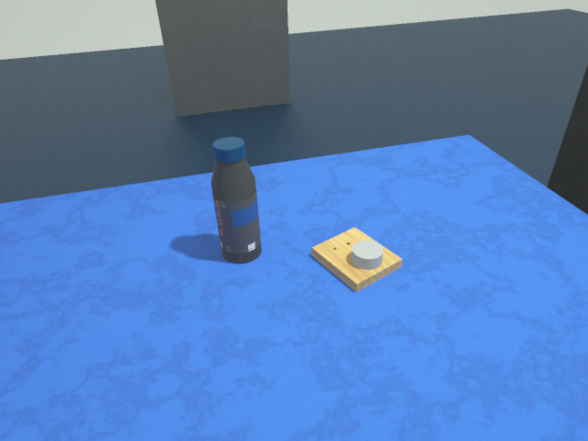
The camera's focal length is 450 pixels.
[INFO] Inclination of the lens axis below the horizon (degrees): 34
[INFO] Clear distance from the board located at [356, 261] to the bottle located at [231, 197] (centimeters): 5.6
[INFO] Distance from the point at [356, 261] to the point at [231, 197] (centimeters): 14.1
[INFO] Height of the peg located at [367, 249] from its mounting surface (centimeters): 1.4
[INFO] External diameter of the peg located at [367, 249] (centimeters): 3.2
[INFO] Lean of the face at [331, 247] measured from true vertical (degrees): 89
